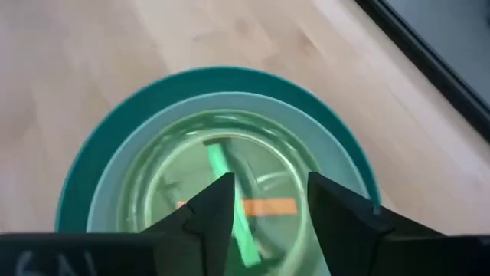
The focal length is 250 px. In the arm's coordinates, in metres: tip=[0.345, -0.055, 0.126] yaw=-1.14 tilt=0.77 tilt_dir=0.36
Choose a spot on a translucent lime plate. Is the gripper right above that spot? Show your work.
Translucent lime plate: pixel (191, 165)
Where the gripper would land: (250, 210)
Gap right in the picture ≈ -0.049 m
Gap up in the picture ≈ 0.037 m
Picture right, in the arm's axes = (cos(yaw), sin(yaw)) = (cos(-1.14), sin(-1.14)) = (0.418, -0.909)
Picture up, in the arm's axes = (-sin(yaw), cos(yaw)) = (0.909, 0.418)
Move = gap right · picture right + gap up · picture up = -0.049 · (0.418, -0.909) + 0.037 · (0.909, 0.418) = (0.013, 0.060) m
New position = tip + move = (0.345, -0.055) + (0.013, 0.060) = (0.358, 0.005) m
Distance to move = √(0.013² + 0.060²) = 0.061 m
Lined up (within 0.02 m)? 0.061 ≥ 0.02, so no
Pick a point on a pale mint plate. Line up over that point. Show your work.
Pale mint plate: pixel (131, 153)
Where the gripper would land: (250, 210)
Gap right in the picture ≈ -0.093 m
Gap up in the picture ≈ 0.039 m
Picture right, in the arm's axes = (cos(yaw), sin(yaw)) = (cos(-1.14), sin(-1.14)) = (0.418, -0.909)
Picture up, in the arm's axes = (-sin(yaw), cos(yaw)) = (0.909, 0.418)
Move = gap right · picture right + gap up · picture up = -0.093 · (0.418, -0.909) + 0.039 · (0.909, 0.418) = (-0.003, 0.101) m
New position = tip + move = (0.345, -0.055) + (-0.003, 0.101) = (0.342, 0.046) m
Distance to move = √((-0.003)² + 0.101²) = 0.101 m
Lined up before the move (within 0.02 m)? 0.101 ≥ 0.02, so no
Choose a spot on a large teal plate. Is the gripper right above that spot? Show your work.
Large teal plate: pixel (84, 160)
Where the gripper would land: (250, 210)
Gap right in the picture ≈ -0.131 m
Gap up in the picture ≈ 0.035 m
Picture right, in the arm's axes = (cos(yaw), sin(yaw)) = (cos(-1.14), sin(-1.14)) = (0.418, -0.909)
Picture up, in the arm's axes = (-sin(yaw), cos(yaw)) = (0.909, 0.418)
Move = gap right · picture right + gap up · picture up = -0.131 · (0.418, -0.909) + 0.035 · (0.909, 0.418) = (-0.023, 0.134) m
New position = tip + move = (0.345, -0.055) + (-0.023, 0.134) = (0.322, 0.079) m
Distance to move = √((-0.023)² + 0.134²) = 0.136 m
Lined up (within 0.02 m)? 0.136 ≥ 0.02, so no
